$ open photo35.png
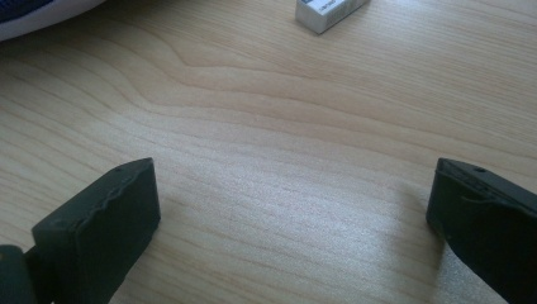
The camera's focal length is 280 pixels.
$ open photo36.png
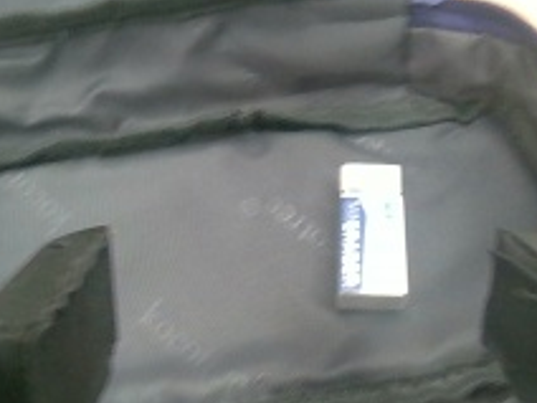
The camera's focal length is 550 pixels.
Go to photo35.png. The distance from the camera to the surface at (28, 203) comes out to ten centimetres.
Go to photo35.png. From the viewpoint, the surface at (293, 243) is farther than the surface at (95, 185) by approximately three centimetres.
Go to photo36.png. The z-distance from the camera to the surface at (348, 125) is eighteen centimetres.
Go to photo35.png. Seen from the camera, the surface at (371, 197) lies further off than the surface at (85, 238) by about five centimetres.
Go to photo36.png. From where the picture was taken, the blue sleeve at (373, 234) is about fifteen centimetres away.
